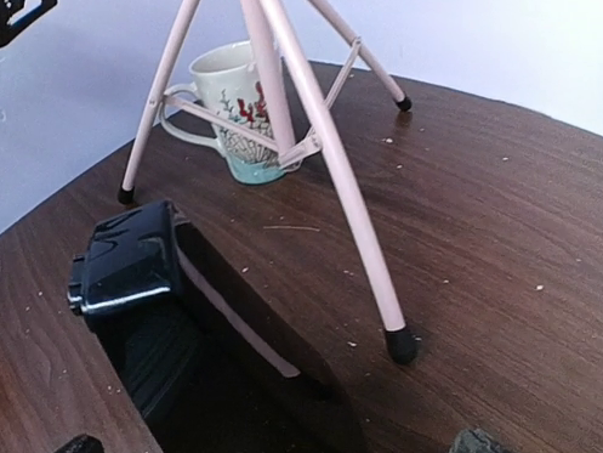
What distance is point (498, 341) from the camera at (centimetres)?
27 centimetres.
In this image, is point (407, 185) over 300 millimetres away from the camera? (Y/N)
Y.
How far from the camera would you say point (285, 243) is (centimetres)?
38 centimetres.
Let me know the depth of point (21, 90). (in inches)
20 inches.
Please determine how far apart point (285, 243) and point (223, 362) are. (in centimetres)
27 centimetres.
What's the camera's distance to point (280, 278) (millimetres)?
347 millimetres.
